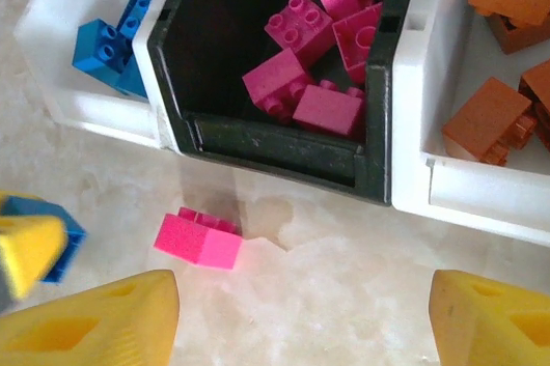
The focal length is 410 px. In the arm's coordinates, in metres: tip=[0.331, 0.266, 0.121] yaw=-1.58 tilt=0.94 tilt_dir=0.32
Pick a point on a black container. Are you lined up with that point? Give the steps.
Black container: at (272, 144)
Going straight down, the gripper lands at: (401, 303)
Offset right in the image ≈ -0.045 m
Offset up in the image ≈ 0.070 m
Image right, in the arm's axes = (cos(yaw), sin(yaw)) = (cos(-1.58), sin(-1.58)) = (-0.009, -1.000)
Image up, in the arm's axes = (-sin(yaw), cos(yaw)) = (1.000, -0.009)
Move = offset right * image right + offset up * image up = -0.045 * (-0.009, -1.000) + 0.070 * (1.000, -0.009) = (0.070, 0.044) m
Goal = tip + move = (0.331, 0.266) + (0.070, 0.044) = (0.401, 0.310) m
Length of the move = sqrt(0.070^2 + 0.044^2) = 0.083 m
Lined up (within 0.02 m)? 0.083 >= 0.02, so no
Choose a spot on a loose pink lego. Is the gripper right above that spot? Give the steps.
Loose pink lego: at (198, 238)
Going straight down, the gripper lands at: (401, 303)
Offset right in the image ≈ -0.089 m
Offset up in the image ≈ 0.030 m
Image right, in the arm's axes = (cos(yaw), sin(yaw)) = (cos(-1.58), sin(-1.58)) = (-0.009, -1.000)
Image up, in the arm's axes = (-sin(yaw), cos(yaw)) = (1.000, -0.009)
Move = offset right * image right + offset up * image up = -0.089 * (-0.009, -1.000) + 0.030 * (1.000, -0.009) = (0.031, 0.089) m
Goal = tip + move = (0.331, 0.266) + (0.031, 0.089) = (0.362, 0.355) m
Length of the move = sqrt(0.031^2 + 0.089^2) = 0.094 m
Lined up (within 0.02 m)? 0.094 >= 0.02, so no
